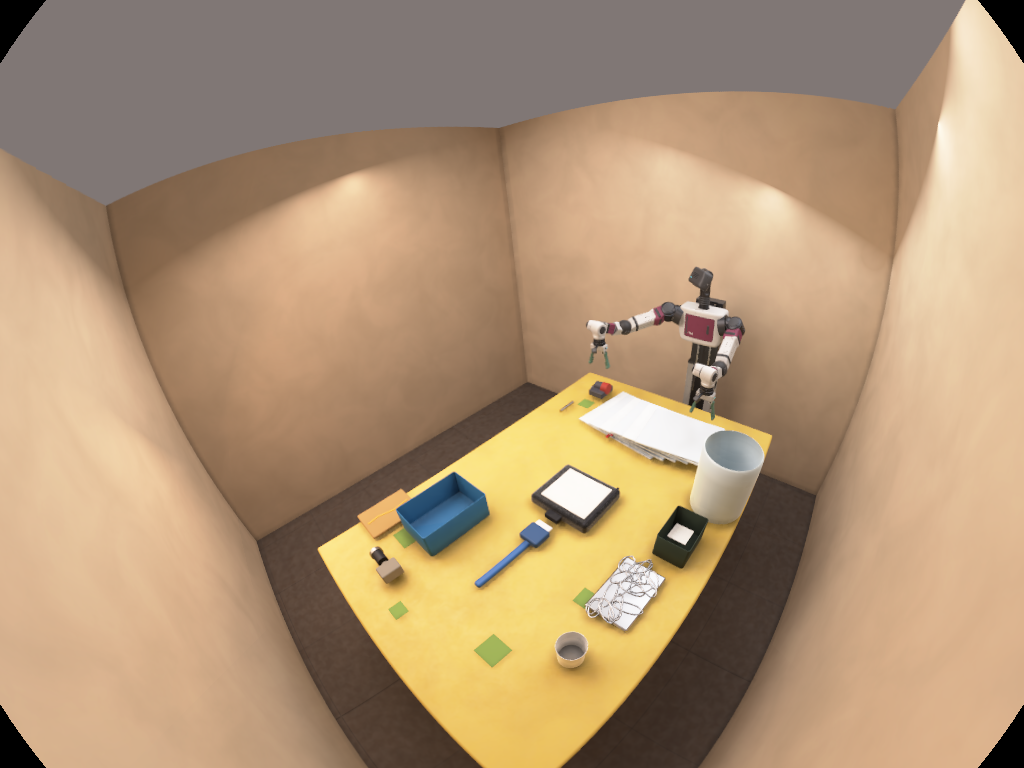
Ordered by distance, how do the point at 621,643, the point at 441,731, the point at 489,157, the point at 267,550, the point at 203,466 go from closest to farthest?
the point at 621,643, the point at 441,731, the point at 203,466, the point at 267,550, the point at 489,157

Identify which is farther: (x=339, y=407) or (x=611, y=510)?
(x=339, y=407)

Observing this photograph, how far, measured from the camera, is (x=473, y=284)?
306.3 centimetres

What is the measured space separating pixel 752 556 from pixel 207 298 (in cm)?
368.2

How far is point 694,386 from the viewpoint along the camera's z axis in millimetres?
2199

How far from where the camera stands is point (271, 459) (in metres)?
2.192

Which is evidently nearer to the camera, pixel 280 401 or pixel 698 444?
pixel 698 444

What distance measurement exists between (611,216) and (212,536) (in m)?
3.255

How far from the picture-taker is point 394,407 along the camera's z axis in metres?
2.858

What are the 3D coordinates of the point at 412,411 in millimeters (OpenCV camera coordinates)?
(-842, 233, 2997)

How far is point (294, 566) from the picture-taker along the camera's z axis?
2013 millimetres

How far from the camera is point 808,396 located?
1829mm

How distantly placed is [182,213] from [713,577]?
376.6 centimetres

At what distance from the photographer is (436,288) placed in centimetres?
281.6

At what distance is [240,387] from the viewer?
1.924m

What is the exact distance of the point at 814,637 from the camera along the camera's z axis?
754 millimetres

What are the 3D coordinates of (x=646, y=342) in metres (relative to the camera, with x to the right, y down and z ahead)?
(1.036, -0.320, 2.663)

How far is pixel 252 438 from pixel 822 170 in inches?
153.98

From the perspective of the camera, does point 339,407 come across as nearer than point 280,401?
No

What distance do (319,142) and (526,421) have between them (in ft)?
7.410

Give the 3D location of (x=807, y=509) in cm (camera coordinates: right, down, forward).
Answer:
(210.4, 89.4, 188.3)

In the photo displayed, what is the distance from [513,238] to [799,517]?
10.825ft

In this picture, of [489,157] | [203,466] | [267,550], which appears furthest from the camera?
[489,157]
